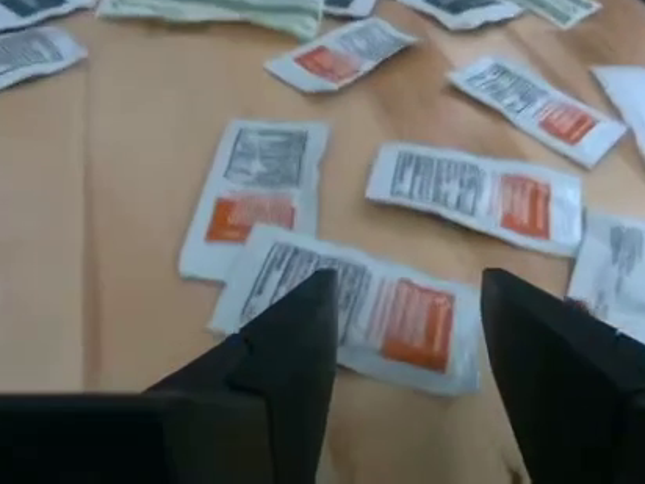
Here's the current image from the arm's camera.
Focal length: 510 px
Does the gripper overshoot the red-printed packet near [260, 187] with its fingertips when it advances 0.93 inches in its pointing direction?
Nope

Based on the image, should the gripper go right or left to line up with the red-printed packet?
left

